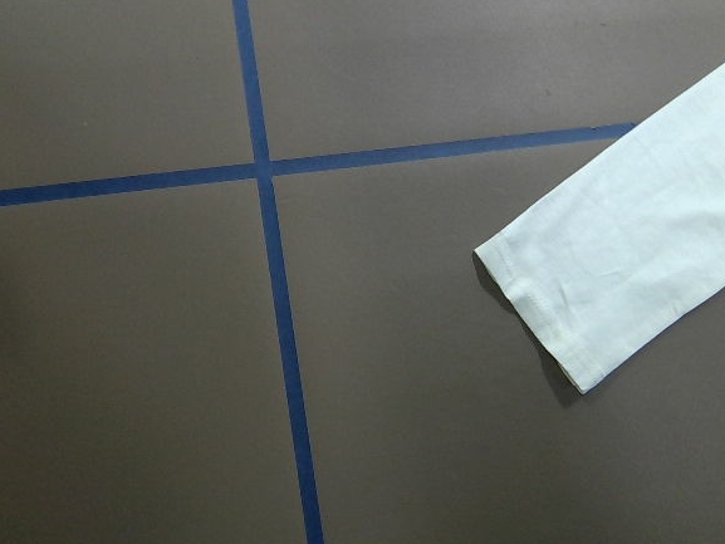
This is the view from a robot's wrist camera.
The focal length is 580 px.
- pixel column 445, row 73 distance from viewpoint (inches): 16
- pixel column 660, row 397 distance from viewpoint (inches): 16
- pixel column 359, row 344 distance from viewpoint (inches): 15
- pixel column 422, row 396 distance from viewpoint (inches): 15
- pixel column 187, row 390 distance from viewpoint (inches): 14
